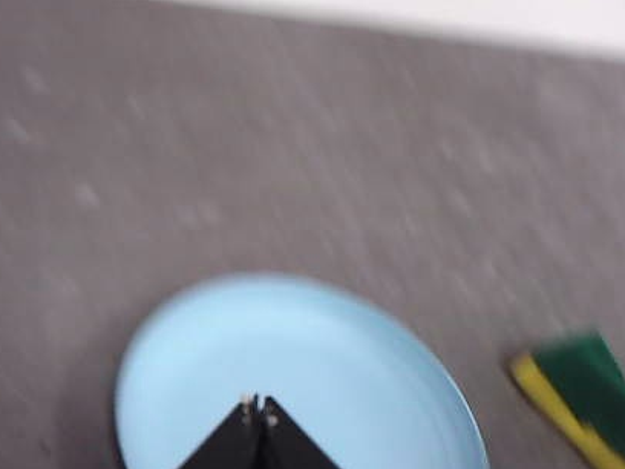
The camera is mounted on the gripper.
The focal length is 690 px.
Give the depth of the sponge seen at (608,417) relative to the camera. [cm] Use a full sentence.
The sponge seen at (608,417) sits 44.2 cm from the camera.
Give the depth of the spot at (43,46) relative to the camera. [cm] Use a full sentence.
The spot at (43,46) sits 58.8 cm from the camera.
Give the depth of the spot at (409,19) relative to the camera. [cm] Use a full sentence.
The spot at (409,19) sits 88.6 cm from the camera.
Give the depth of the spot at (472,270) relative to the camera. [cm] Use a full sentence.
The spot at (472,270) sits 55.4 cm from the camera.
